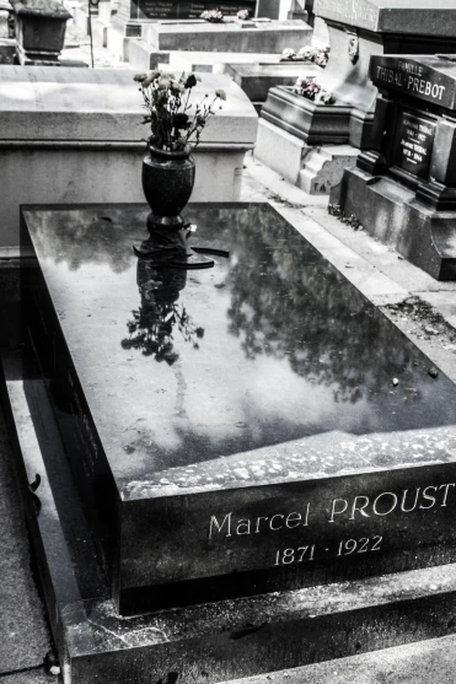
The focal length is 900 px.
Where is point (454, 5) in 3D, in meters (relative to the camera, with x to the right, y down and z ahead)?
(2.66, -3.96, 10.51)

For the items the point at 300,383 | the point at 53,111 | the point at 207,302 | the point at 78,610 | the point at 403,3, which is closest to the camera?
the point at 78,610

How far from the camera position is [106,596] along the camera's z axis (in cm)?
341

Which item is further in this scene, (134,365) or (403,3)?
(403,3)

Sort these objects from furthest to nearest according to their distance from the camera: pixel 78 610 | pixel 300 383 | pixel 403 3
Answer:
pixel 403 3 → pixel 300 383 → pixel 78 610

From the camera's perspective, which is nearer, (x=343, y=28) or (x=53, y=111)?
(x=53, y=111)

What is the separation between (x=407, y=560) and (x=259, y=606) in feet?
2.19

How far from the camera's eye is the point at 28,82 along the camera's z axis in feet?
22.5

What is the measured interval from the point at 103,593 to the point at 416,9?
28.3 feet

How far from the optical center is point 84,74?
736 centimetres

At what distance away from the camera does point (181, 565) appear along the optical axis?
3.30 m

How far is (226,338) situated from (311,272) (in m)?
1.13

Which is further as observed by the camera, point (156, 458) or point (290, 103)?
point (290, 103)

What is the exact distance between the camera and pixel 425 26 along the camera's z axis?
10223 millimetres

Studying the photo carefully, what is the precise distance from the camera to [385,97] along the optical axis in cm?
905

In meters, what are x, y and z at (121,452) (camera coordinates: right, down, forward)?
(-0.40, 0.42, 3.41)

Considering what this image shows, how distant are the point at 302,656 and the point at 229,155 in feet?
14.8

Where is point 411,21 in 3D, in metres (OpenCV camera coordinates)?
(2.09, -3.65, 10.21)

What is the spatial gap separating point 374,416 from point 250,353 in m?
0.76

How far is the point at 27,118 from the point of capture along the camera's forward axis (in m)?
6.39

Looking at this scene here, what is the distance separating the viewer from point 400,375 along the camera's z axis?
418 cm

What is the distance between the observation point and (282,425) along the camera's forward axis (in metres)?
3.65

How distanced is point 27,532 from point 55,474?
0.30 metres
